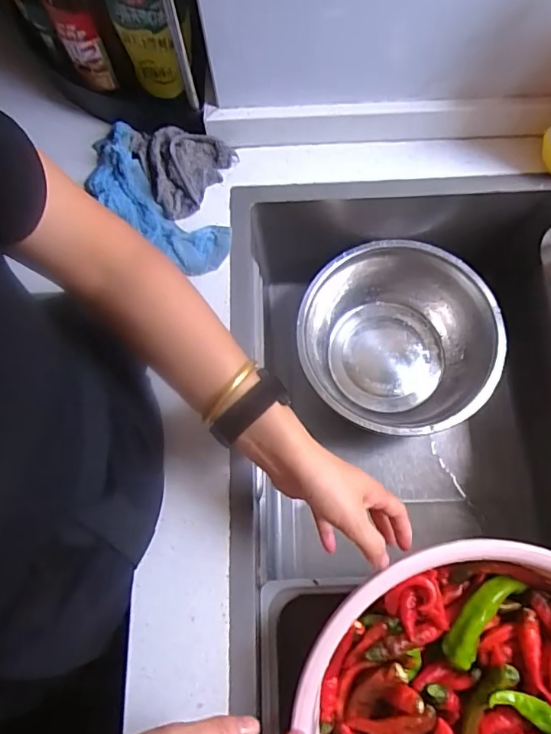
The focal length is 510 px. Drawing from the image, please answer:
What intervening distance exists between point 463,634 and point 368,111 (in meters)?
0.531

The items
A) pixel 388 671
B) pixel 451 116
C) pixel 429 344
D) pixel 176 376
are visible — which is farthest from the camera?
pixel 429 344

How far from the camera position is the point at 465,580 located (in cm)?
46.2

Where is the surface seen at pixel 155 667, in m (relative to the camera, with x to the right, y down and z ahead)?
(-0.105, 0.263, 0.457)

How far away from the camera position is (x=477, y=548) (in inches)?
16.26

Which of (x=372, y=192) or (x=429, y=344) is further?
(x=429, y=344)

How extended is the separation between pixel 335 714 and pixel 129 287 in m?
0.407

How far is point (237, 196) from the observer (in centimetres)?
59.0

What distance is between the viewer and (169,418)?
0.503 m

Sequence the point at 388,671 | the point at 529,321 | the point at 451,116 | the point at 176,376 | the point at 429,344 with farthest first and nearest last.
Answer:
the point at 429,344
the point at 529,321
the point at 451,116
the point at 388,671
the point at 176,376

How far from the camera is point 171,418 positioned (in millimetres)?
503

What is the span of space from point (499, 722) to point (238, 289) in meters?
0.483

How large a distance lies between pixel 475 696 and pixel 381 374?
394 mm

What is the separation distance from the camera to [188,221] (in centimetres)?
58.5

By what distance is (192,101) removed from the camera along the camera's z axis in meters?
0.564

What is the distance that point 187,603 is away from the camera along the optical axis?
470 mm

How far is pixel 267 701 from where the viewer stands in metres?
0.492

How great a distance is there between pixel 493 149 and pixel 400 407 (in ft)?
1.140

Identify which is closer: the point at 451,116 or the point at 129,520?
the point at 129,520

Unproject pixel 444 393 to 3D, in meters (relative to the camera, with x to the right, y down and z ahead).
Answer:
(0.231, 0.036, 0.695)

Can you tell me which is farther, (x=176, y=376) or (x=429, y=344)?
(x=429, y=344)

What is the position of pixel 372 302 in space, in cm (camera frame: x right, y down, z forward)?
(14.3, -9.6, 74.7)

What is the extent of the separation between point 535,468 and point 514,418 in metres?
0.070
